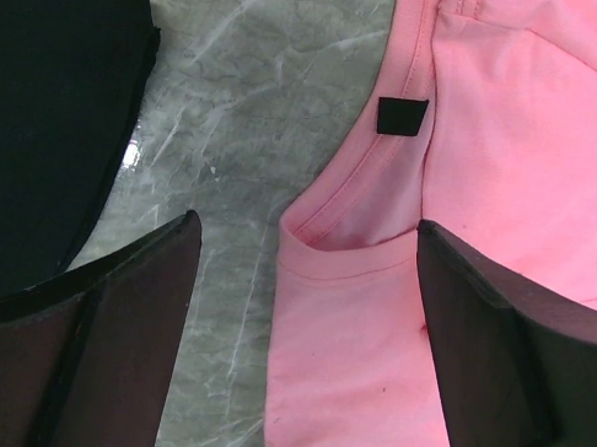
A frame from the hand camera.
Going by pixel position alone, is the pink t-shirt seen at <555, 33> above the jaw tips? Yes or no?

Yes

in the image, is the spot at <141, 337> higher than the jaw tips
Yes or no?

No

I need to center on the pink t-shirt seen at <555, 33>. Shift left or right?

Right

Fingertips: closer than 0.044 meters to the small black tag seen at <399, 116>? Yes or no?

No

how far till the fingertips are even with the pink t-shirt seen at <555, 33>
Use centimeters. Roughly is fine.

~10 centimeters

